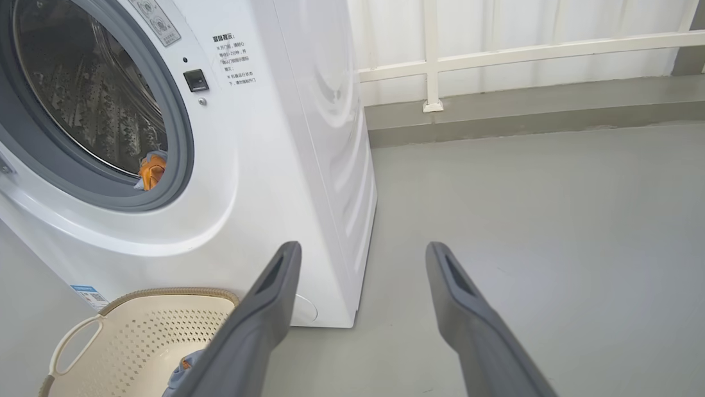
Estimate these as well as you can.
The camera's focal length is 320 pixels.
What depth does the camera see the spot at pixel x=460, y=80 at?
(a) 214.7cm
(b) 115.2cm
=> b
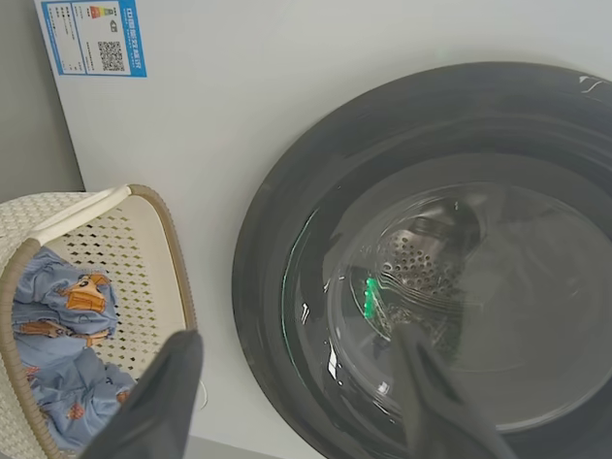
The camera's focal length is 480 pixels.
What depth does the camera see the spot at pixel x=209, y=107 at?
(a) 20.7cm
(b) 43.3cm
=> b
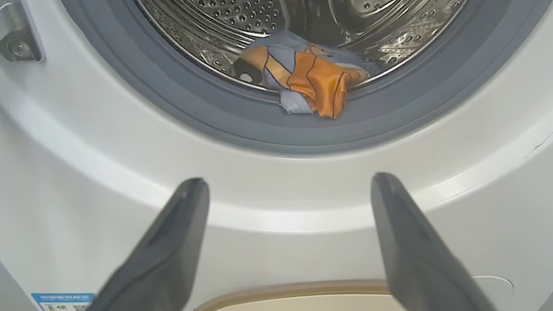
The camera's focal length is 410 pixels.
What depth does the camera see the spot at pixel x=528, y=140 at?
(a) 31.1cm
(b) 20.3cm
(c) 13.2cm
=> a
